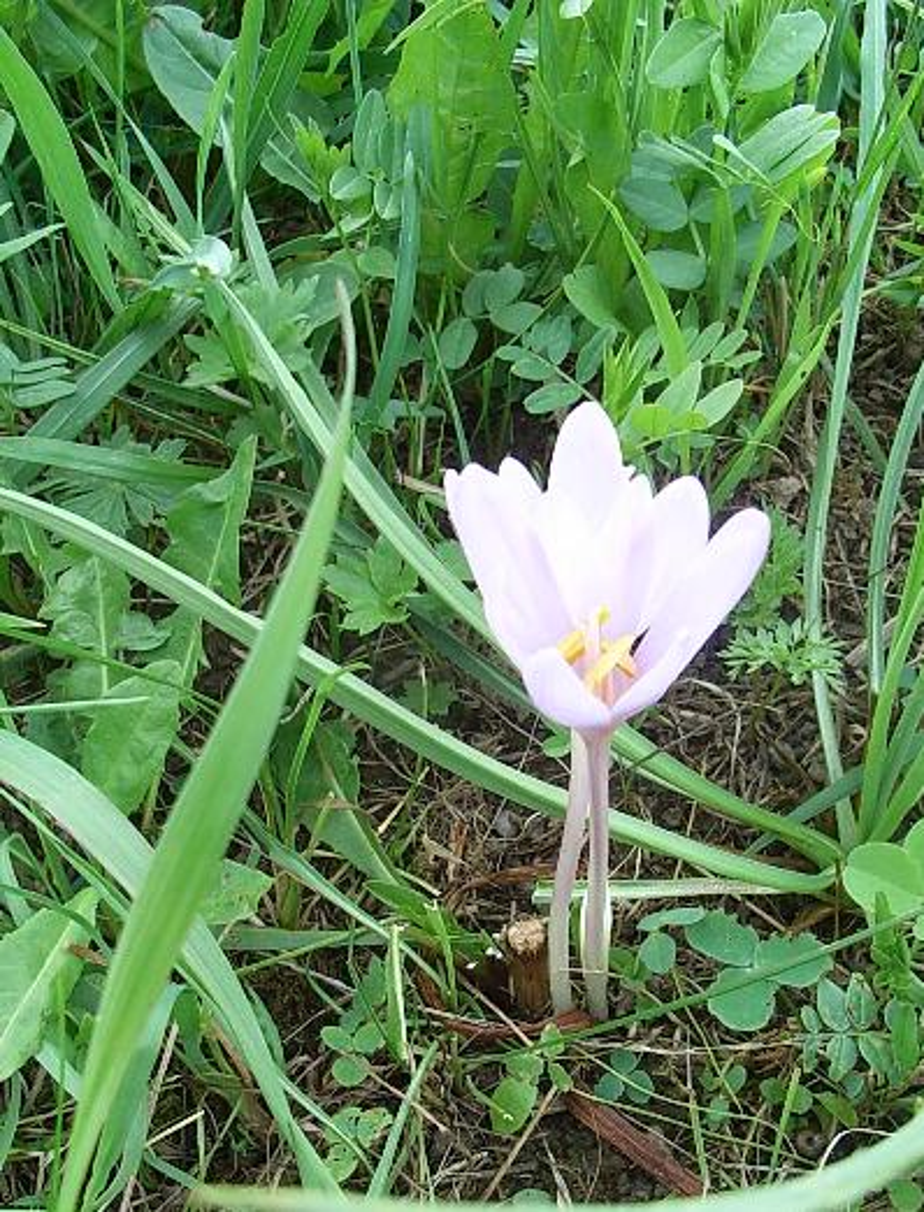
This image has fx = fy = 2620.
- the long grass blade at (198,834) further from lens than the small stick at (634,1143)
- No
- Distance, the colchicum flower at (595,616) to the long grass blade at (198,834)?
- 3.8 inches
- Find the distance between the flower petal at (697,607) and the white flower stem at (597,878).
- 2.7 inches
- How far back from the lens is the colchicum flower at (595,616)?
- 16.8 inches
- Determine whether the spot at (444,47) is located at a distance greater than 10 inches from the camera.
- Yes
